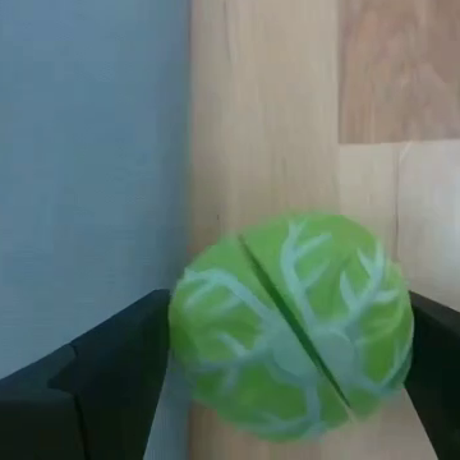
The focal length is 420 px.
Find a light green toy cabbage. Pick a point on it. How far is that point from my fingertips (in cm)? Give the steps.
Where the fingertips would meet: at (279, 303), depth ≈ 10.9 cm
Light green toy cabbage: at (293, 318), depth ≈ 7.8 cm
Ahead = object depth - fingertip depth = 7.8 - 10.9 = -3.1 cm
Right of the fingertips ≈ 0.0 cm
Down from the fingertips ≈ -0.2 cm
Distance = √(ahead² + right² + down²) = √((-3.1)² + 0.0² + (-0.2)²) = 3.1 cm
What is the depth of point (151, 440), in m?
0.111
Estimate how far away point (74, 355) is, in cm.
6.8
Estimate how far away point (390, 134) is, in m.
0.115
